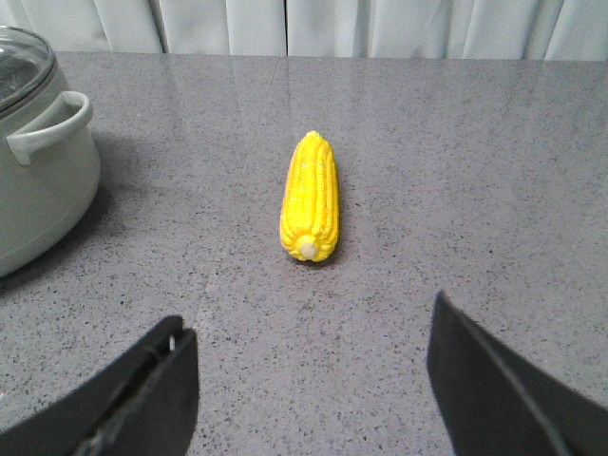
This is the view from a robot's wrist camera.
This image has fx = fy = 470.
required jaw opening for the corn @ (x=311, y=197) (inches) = 2.0
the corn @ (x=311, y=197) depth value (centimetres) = 39.1
